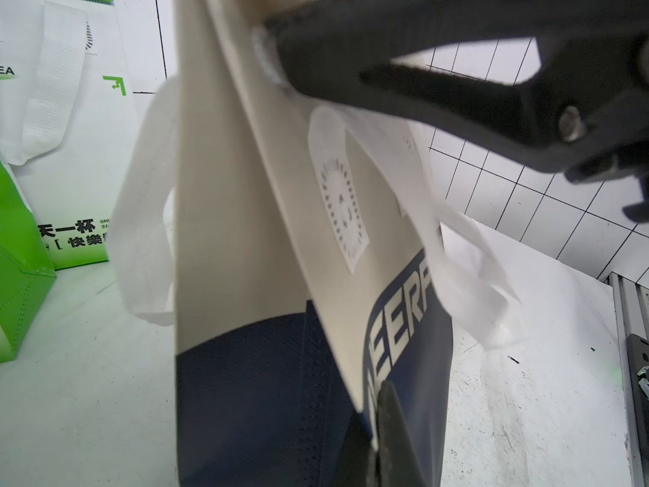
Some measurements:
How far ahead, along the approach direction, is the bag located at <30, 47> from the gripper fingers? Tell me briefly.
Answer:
20.7 cm in the pointing direction.
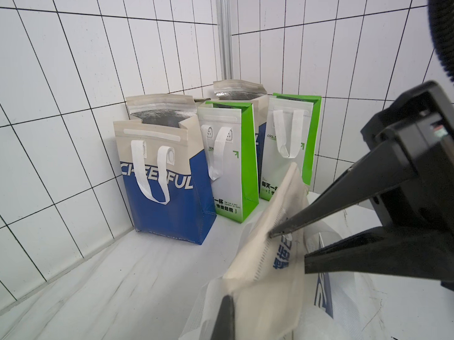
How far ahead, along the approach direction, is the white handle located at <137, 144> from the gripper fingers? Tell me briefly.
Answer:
36.2 cm in the pointing direction.
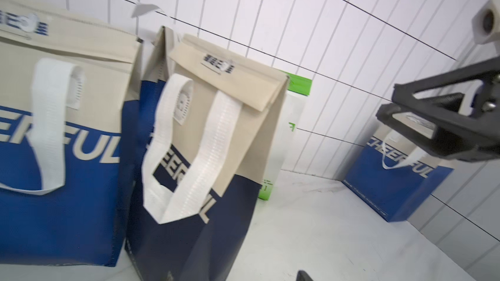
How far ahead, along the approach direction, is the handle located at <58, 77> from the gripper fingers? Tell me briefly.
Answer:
10.1 cm in the pointing direction.
